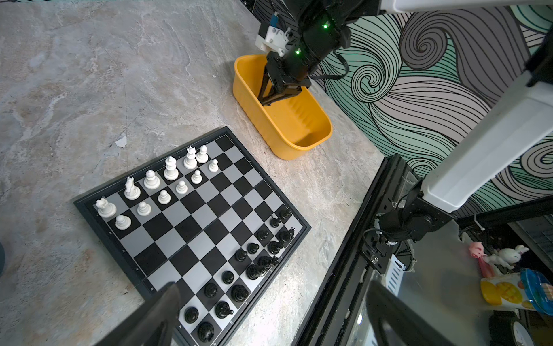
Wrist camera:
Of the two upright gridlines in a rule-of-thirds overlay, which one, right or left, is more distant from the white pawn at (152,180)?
Right
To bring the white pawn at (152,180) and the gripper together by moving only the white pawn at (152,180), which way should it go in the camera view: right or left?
Right
